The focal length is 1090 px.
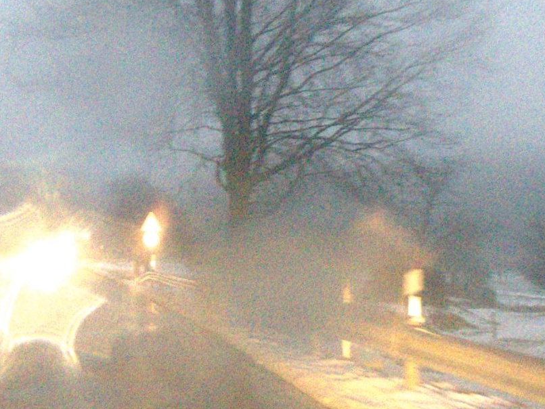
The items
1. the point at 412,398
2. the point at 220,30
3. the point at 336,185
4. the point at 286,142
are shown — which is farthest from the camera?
the point at 336,185

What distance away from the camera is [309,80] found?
28724 millimetres

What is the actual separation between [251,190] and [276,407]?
705 inches

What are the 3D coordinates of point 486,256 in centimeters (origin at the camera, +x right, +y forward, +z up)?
(198, 1041, -46)

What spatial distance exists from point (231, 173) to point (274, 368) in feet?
48.6

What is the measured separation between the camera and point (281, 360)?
1376 cm

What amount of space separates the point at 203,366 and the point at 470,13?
17320 mm

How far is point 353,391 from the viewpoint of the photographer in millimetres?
10644

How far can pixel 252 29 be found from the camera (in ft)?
95.6

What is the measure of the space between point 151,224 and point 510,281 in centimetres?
3604

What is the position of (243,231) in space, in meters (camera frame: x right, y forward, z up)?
(-0.78, 29.01, -0.68)

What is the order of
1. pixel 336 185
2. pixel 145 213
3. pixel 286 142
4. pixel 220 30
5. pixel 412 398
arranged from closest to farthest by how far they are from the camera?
pixel 412 398, pixel 220 30, pixel 286 142, pixel 336 185, pixel 145 213

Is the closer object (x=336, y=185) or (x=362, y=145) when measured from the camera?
(x=362, y=145)

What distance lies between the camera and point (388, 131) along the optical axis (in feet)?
88.0

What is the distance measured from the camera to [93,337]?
17691 millimetres

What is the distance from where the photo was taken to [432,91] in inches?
1167

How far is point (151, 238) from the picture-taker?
45.6m

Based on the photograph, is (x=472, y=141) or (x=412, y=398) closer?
(x=412, y=398)

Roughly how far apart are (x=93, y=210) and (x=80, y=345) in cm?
2924

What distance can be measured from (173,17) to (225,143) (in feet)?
14.0

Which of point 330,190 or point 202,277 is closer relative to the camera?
point 330,190

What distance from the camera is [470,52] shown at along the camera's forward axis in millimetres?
29080

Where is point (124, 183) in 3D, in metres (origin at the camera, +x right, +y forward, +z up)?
(-6.22, 45.51, 0.82)
